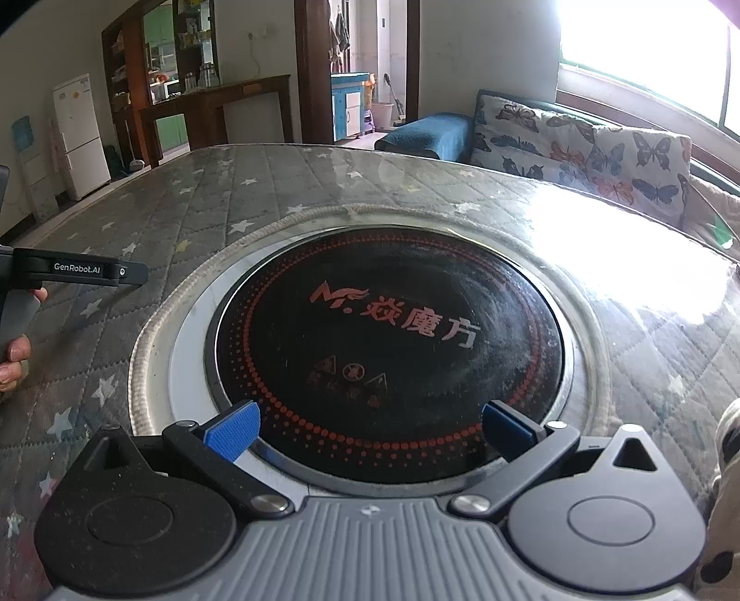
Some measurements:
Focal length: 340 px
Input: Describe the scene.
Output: A round black cooktop is set into a table covered with a grey, star-patterned quilted cloth, with a gripper in the foreground. Behind it are a sofa with butterfly-print fabric by a bright window, a white fridge and a doorway. A hand holding another device is partly visible at the left edge.
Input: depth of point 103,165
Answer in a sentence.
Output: It's 276.7 centimetres away.
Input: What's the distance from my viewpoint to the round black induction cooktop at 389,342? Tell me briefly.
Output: Approximately 19.8 centimetres.
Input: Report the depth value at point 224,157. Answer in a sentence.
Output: The camera is 51.2 centimetres from point 224,157.
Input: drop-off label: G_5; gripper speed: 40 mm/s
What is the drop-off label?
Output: The drop-off label is G_5.
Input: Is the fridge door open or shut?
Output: The fridge door is shut.
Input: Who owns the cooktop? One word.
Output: Unknown
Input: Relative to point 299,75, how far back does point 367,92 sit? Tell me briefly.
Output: 117.7 centimetres farther.
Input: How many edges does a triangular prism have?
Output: Nine edges
